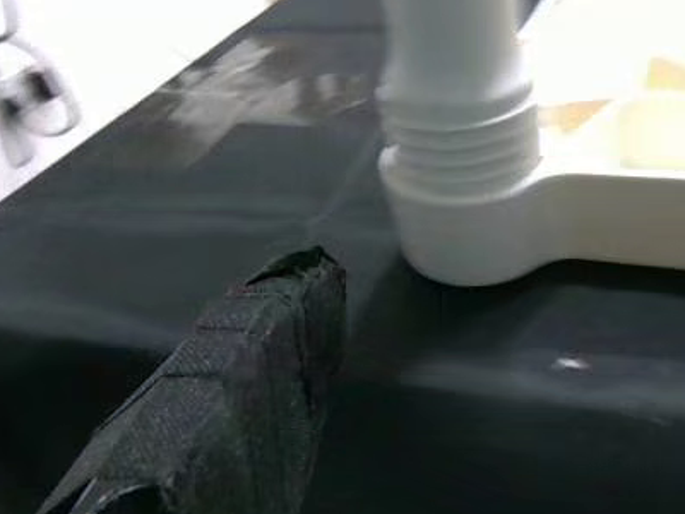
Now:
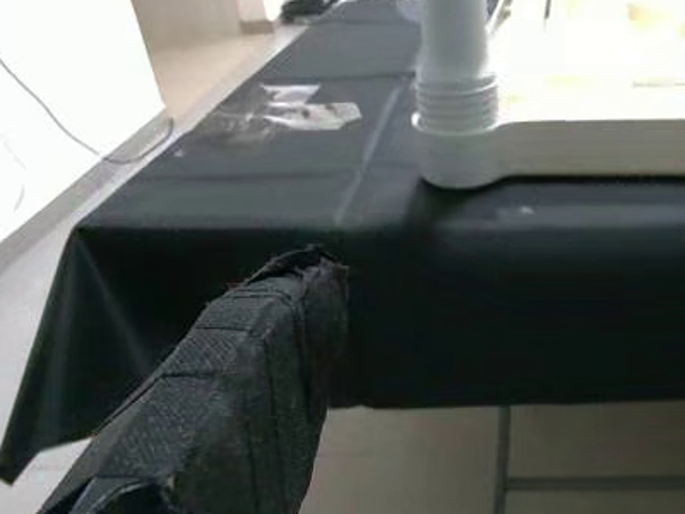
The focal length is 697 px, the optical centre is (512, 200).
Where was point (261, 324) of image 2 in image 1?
on the gripper
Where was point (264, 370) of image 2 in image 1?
on the gripper
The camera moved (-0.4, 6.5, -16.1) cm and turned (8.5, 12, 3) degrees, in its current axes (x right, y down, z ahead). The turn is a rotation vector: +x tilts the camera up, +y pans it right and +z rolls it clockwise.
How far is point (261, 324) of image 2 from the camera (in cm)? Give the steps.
Same point in image 1: it moves with the camera, so can't triangulate
Depth ≈ 7.9 cm
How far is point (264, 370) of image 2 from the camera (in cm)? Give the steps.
Same point in image 1: it moves with the camera, so can't triangulate
Depth ≈ 7.7 cm
